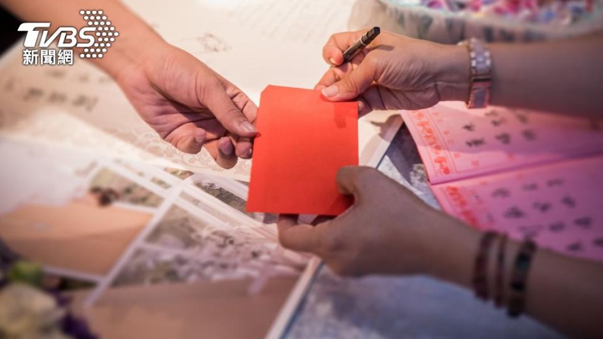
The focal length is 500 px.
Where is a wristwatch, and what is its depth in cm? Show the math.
Position in the image: (478, 73)
Endpoints: (477, 39), (480, 107)
Size in the image = √((480 − 477)² + (107 − 39)²) = 68 px
Real size ≈ 5.7 cm
Depth = focal length × real size ÷ size in the image = 500 × 5.7 ÷ 68 = 41.9 cm
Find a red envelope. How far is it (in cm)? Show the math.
Position in the image: (301, 152)
Endpoints: (289, 212), (313, 90)
Size in the image = √((313 − 289)² + (212 − 90)²) = 124 px
Real size ≈ 10.4 cm
Depth = focal length × real size ÷ size in the image = 500 × 10.4 ÷ 124 = 41.9 cm
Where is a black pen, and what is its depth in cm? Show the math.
Position in the image: (360, 44)
Endpoints: (343, 59), (378, 27)
Size in the image = √((378 − 343)² + (59 − 27)²) = 47 px
Real size ≈ 4.2 cm
Depth = focal length × real size ÷ size in the image = 500 × 4.2 ÷ 47 = 44.7 cm
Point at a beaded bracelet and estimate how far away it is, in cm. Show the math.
Position in the image: (520, 279)
Endpoints: (512, 317), (528, 239)
Size in the image = √((528 − 512)² + (317 − 239)²) = 80 px
Real size ≈ 5.0 cm
Depth = focal length × real size ÷ size in the image = 500 × 5.0 ÷ 80 = 31.2 cm
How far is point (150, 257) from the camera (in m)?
0.36
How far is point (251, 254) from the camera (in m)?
0.39
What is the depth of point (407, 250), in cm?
35.3
